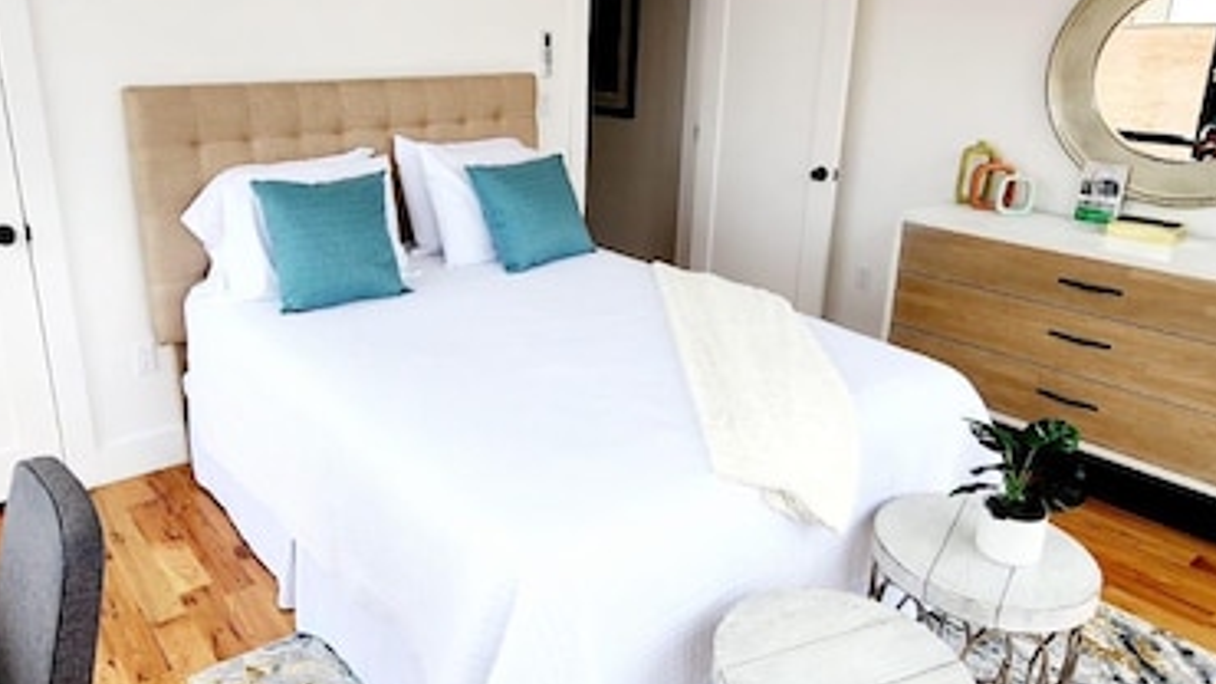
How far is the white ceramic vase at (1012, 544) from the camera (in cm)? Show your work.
Edge pixels: (973, 540), (1046, 540)
Actual span ≈ 13.7 cm
Span in pixels = 1046 - 973 = 73 px
Focal length ≈ 870 px
Depth = focal length × actual span / span in pixels = 870 × 13.7 / 73 = 163.3 cm
